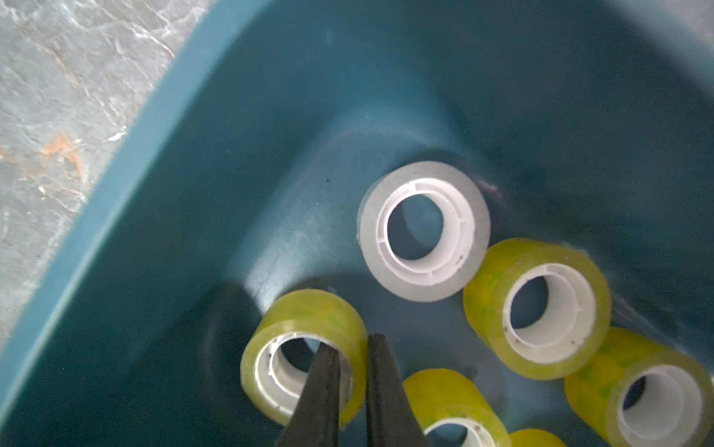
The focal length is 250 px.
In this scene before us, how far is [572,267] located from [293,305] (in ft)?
0.341

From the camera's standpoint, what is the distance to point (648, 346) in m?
0.103

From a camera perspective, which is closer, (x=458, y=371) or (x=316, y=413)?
(x=316, y=413)

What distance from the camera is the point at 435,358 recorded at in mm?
113

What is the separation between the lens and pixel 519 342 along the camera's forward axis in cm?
9.6

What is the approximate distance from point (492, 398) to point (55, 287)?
15.3cm

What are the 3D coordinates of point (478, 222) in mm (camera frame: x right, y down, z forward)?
(47, 2, 93)

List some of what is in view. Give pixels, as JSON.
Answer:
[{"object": "storage box", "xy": [155, 174]}, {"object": "yellowish transparent tape roll", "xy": [309, 310]}]

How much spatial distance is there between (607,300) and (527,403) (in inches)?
2.24

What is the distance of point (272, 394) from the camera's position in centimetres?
9.0

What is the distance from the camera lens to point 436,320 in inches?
4.38

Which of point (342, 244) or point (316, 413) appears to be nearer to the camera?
point (316, 413)

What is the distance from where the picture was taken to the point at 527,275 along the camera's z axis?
3.68 inches

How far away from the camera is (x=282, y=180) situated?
99 mm

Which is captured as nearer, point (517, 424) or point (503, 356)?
point (503, 356)

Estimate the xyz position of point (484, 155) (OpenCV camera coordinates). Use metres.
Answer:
(0.056, -0.024, 0.105)

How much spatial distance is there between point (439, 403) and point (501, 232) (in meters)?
0.069

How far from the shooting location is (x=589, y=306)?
0.096 meters
